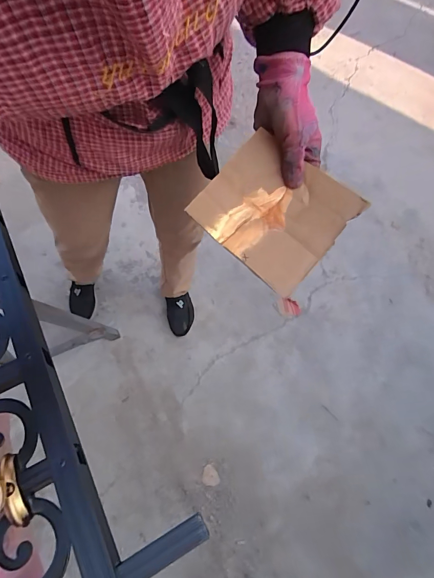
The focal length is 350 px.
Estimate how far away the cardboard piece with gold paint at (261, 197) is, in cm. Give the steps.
Opposite edges: (225, 163), (327, 252)
Real size ~ 15.3 cm
Apparent size = sqrt((327 - 225)**2 + (252 - 163)**2) = 135 px
Depth = focal length * real size / apparent size = 350 * 15.3 / 135 = 39.7 cm
